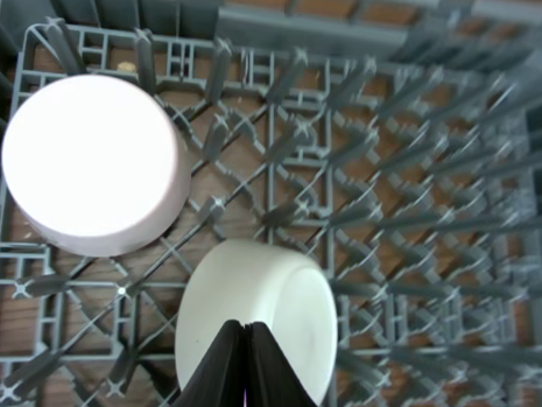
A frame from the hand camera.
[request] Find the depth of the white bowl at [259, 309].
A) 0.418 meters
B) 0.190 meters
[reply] B
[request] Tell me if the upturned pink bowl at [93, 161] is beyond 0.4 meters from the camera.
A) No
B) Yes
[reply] A
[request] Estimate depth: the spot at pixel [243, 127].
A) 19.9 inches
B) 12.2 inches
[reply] B
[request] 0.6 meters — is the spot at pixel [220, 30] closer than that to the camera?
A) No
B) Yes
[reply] B
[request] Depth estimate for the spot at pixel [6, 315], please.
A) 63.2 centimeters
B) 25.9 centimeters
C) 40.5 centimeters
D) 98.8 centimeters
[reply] B
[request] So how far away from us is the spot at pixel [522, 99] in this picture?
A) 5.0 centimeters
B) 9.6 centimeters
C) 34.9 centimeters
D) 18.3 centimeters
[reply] C
